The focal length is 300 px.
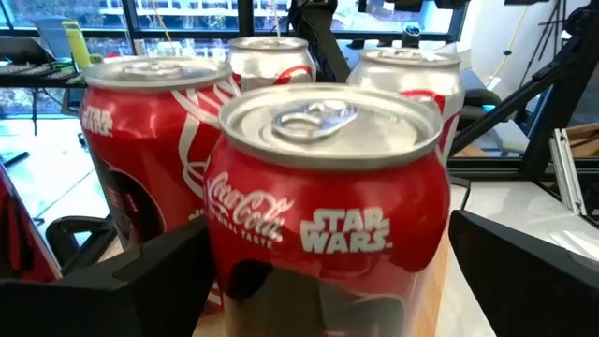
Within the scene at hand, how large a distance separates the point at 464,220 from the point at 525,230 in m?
0.469

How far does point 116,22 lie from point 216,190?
359.8 cm

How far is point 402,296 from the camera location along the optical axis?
7.7 cm

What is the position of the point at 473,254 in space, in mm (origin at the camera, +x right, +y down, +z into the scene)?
(51, 25, 90)

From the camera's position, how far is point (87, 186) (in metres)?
2.051

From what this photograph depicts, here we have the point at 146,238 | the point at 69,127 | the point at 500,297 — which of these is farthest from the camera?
the point at 69,127

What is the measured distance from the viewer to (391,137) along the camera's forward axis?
0.071 meters

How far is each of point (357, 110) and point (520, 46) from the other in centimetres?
333.2

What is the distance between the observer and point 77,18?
282.0 centimetres

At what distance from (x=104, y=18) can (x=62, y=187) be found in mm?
1788

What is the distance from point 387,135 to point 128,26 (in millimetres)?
3527

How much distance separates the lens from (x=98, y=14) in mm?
2834

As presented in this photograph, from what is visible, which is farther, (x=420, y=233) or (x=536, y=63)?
(x=536, y=63)

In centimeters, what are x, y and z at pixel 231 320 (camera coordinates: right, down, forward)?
(-2.1, 4.4, 8.9)

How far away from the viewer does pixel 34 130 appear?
2779 millimetres

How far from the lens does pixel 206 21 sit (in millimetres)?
2994

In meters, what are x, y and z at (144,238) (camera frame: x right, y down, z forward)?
(-0.064, 0.027, 0.123)

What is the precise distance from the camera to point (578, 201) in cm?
50.2

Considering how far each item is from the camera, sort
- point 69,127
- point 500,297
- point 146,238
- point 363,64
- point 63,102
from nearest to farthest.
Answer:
point 500,297 < point 146,238 < point 363,64 < point 63,102 < point 69,127

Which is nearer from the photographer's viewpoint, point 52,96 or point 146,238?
point 146,238

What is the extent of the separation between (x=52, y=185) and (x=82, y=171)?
22.7 centimetres

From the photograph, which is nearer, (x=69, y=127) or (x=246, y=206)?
(x=246, y=206)

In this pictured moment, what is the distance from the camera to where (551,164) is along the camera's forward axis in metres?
0.568
